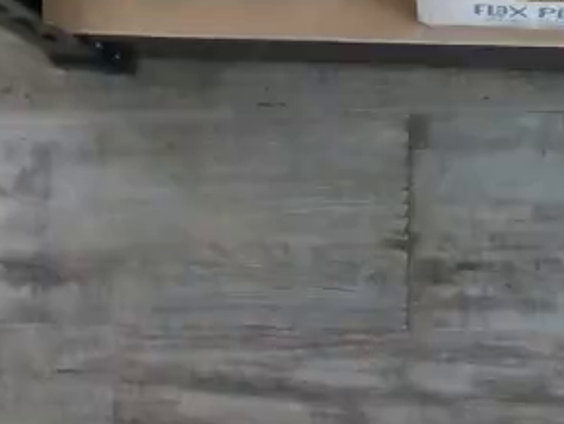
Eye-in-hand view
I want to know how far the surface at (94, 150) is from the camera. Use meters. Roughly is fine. about 0.74 m
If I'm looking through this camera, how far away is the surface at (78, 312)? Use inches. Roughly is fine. about 29 in
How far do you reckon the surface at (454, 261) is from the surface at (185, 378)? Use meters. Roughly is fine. about 0.18 m
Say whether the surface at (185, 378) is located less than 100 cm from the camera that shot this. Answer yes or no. yes
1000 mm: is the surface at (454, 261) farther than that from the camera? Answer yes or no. no
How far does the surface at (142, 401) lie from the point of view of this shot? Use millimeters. about 725 mm
